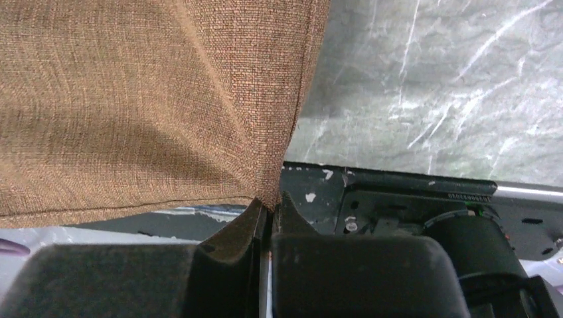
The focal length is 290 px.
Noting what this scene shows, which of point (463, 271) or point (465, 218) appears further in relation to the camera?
point (465, 218)

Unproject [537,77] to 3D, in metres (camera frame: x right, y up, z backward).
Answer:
(0.152, 0.048, -0.172)

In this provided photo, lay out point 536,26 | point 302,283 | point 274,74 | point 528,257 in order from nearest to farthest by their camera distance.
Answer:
point 302,283 → point 274,74 → point 536,26 → point 528,257

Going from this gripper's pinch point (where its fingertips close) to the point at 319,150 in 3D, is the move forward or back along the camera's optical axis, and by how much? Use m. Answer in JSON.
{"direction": "forward", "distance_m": 0.073}

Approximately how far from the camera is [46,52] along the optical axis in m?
0.177

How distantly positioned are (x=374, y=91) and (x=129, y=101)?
0.164 metres

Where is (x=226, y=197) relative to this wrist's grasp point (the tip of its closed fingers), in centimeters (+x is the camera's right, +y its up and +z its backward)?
(-4.1, -1.1, -7.0)

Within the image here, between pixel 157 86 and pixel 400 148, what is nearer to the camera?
pixel 157 86

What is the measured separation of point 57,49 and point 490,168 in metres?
0.311

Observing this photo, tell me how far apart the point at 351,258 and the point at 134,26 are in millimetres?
190

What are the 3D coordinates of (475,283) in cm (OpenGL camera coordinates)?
(12.8, -8.6, -19.4)

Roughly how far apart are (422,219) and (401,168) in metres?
0.055

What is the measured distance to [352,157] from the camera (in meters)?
0.223

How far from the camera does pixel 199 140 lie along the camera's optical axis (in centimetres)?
19.5

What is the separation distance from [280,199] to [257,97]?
0.050 meters

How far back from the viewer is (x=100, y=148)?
20.5cm

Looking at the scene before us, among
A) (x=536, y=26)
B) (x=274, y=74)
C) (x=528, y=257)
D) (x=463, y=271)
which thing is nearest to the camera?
(x=274, y=74)

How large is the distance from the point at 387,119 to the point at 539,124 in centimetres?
10.0

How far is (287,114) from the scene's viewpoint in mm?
142

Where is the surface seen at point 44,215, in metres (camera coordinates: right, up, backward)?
(-0.191, -0.046, -0.225)

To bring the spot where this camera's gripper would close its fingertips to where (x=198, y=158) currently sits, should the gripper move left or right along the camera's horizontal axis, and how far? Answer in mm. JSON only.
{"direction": "left", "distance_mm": 56}

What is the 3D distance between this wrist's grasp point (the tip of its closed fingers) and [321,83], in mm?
82

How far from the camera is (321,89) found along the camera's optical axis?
0.623 feet

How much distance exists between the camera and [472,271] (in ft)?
0.632

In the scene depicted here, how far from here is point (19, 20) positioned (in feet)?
0.547

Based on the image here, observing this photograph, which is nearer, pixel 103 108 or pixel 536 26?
pixel 536 26

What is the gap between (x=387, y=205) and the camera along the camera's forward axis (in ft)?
0.796
